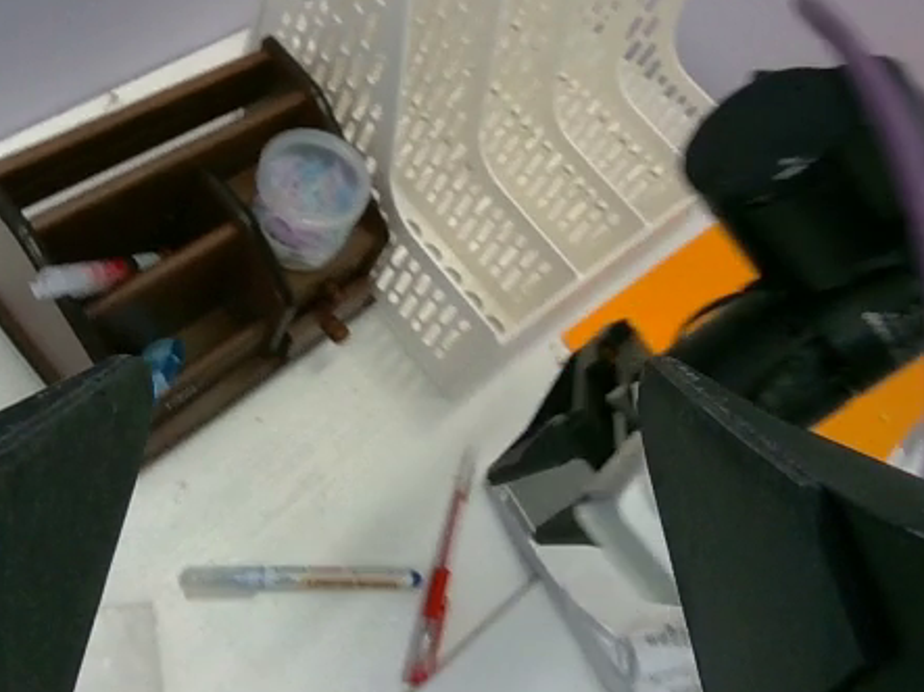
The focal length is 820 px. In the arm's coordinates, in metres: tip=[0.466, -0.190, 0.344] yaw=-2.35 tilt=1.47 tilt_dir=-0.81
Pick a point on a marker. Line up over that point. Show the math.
Marker: pixel (213, 580)
Where the gripper would land: (203, 659)
Error right in the picture ≈ 0.000 m
Error up in the picture ≈ 0.039 m
Picture right, in the arm's axes = (cos(yaw), sin(yaw)) = (cos(-2.35), sin(-2.35)) = (-0.703, -0.711)
Picture up, in the arm's axes = (-sin(yaw), cos(yaw)) = (0.711, -0.703)
Move = error right · picture right + error up · picture up = 0.000 · (-0.703, -0.711) + 0.039 · (0.711, -0.703) = (0.028, -0.027) m
New position = tip + move = (0.466, -0.190) + (0.028, -0.027) = (0.494, -0.217) m
Length of the move = √(0.028² + (-0.027)²) = 0.039 m
Lined up before the move (within 0.02 m)? 0.039 ≥ 0.02, so no
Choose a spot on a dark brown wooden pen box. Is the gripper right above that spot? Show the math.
Dark brown wooden pen box: pixel (245, 313)
Where the gripper would land: (203, 659)
Error right in the picture ≈ -0.007 m, after correcting for the viewing angle (in raw pixels, the point is right of the landing spot)
Error up in the picture ≈ 0.180 m
Picture right, in the arm's axes = (cos(yaw), sin(yaw)) = (cos(-2.35), sin(-2.35)) = (-0.703, -0.711)
Picture up, in the arm's axes = (-sin(yaw), cos(yaw)) = (0.711, -0.703)
Move = error right · picture right + error up · picture up = -0.007 · (-0.703, -0.711) + 0.180 · (0.711, -0.703) = (0.133, -0.122) m
New position = tip + move = (0.466, -0.190) + (0.133, -0.122) = (0.599, -0.312) m
Length of the move = √(0.133² + (-0.122)²) = 0.180 m
Lined up (within 0.02 m)? 0.180 ≥ 0.02, so no
